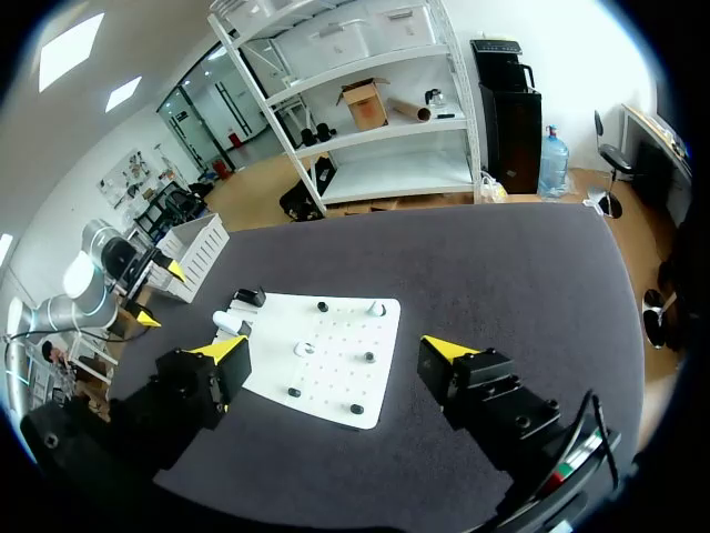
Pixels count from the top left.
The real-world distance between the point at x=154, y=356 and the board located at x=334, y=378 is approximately 0.474 m.
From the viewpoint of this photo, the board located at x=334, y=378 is 0.248 m away.
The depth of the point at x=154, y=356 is 0.393 m.
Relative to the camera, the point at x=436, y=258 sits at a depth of 0.310 m.
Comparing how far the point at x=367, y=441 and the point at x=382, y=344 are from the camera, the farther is the point at x=382, y=344.
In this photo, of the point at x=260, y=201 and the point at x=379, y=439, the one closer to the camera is the point at x=379, y=439.
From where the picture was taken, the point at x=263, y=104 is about 1.168 m away.
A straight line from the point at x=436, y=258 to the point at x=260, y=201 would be 2.587 m long.
